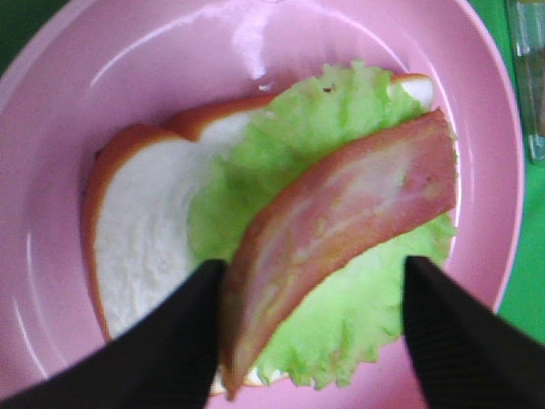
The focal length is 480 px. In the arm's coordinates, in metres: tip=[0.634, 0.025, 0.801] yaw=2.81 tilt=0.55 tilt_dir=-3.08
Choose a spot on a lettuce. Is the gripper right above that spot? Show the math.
Lettuce: at (348, 317)
Going straight down, the gripper lands at: (248, 246)
Offset right in the picture ≈ 0.043 m
Offset up in the picture ≈ -0.035 m
Picture right, in the arm's axes = (cos(yaw), sin(yaw)) = (cos(2.81), sin(2.81)) = (-0.946, 0.326)
Picture up, in the arm's axes = (-sin(yaw), cos(yaw)) = (-0.326, -0.946)
Move = offset right × picture right + offset up × picture up = 0.043 × (-0.946, 0.326) + (-0.035) × (-0.326, -0.946) = (-0.029, 0.047) m
Target = tip + move = (0.634, 0.025) + (-0.029, 0.047) = (0.605, 0.072) m
Distance to move = √((-0.029)² + 0.047²) = 0.055 m
Lined up (within 0.02 m)? 0.055 ≥ 0.02, so no
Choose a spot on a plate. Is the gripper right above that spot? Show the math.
Plate: at (180, 29)
Going straight down, the gripper lands at: (248, 246)
Offset right in the picture ≈ -0.015 m
Offset up in the picture ≈ 0.067 m
Picture right, in the arm's axes = (cos(yaw), sin(yaw)) = (cos(2.81), sin(2.81)) = (-0.946, 0.326)
Picture up, in the arm's axes = (-sin(yaw), cos(yaw)) = (-0.326, -0.946)
Move = offset right × picture right + offset up × picture up = -0.015 × (-0.946, 0.326) + 0.067 × (-0.326, -0.946) = (-0.008, -0.068) m
Target = tip + move = (0.634, 0.025) + (-0.008, -0.068) = (0.626, -0.043) m
Distance to move = √((-0.008)² + (-0.068)²) = 0.068 m
Lined up (within 0.02 m)? 0.068 ≥ 0.02, so no
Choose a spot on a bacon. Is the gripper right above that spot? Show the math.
Bacon: at (386, 184)
Going straight down, the gripper lands at: (248, 246)
Offset right in the picture ≈ 0.054 m
Offset up in the picture ≈ 0.016 m
Picture right, in the arm's axes = (cos(yaw), sin(yaw)) = (cos(2.81), sin(2.81)) = (-0.946, 0.326)
Picture up, in the arm's axes = (-sin(yaw), cos(yaw)) = (-0.326, -0.946)
Move = offset right × picture right + offset up × picture up = 0.054 × (-0.946, 0.326) + 0.016 × (-0.326, -0.946) = (-0.056, 0.002) m
Target = tip + move = (0.634, 0.025) + (-0.056, 0.002) = (0.578, 0.027) m
Distance to move = √((-0.056)² + 0.002²) = 0.056 m
Lined up (within 0.02 m)? 0.056 ≥ 0.02, so no
